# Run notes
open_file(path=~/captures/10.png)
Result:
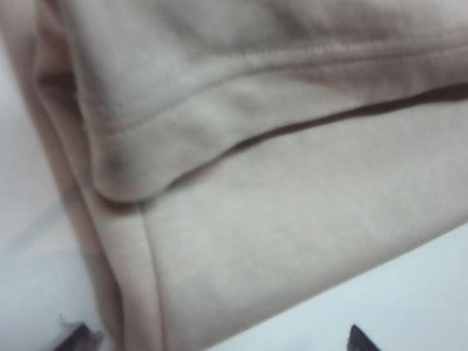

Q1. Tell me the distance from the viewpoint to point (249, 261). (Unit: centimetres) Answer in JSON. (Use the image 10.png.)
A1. {"result_cm": 12.3}

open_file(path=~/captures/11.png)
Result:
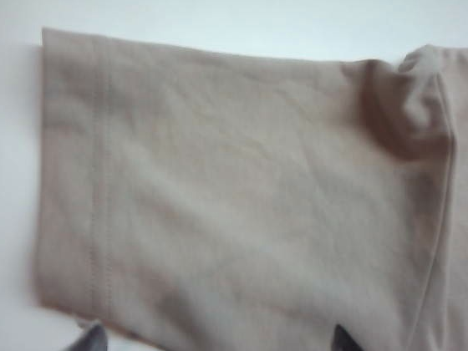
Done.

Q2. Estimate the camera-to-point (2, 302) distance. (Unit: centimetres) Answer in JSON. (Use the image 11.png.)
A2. {"result_cm": 14.9}

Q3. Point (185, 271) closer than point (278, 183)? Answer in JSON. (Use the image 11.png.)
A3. {"result": true}

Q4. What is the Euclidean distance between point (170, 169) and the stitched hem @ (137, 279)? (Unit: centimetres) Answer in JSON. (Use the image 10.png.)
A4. {"result_cm": 3.2}

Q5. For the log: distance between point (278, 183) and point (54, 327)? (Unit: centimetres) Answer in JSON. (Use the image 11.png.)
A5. {"result_cm": 12.0}

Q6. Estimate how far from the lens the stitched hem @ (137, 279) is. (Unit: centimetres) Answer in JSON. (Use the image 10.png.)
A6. {"result_cm": 10.6}

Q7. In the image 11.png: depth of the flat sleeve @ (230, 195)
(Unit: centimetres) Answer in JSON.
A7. {"result_cm": 18.9}

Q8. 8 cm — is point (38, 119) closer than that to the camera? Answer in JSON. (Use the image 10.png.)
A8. {"result": false}

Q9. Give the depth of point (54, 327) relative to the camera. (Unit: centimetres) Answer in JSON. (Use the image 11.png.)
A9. {"result_cm": 15.2}

